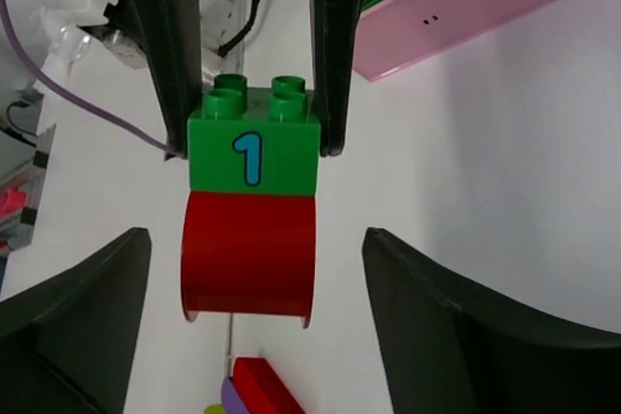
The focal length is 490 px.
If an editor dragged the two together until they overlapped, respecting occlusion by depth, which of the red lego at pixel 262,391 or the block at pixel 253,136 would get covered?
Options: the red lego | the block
the red lego

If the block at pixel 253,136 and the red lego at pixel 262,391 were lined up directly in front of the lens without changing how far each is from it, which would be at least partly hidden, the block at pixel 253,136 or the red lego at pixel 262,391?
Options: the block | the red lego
the red lego

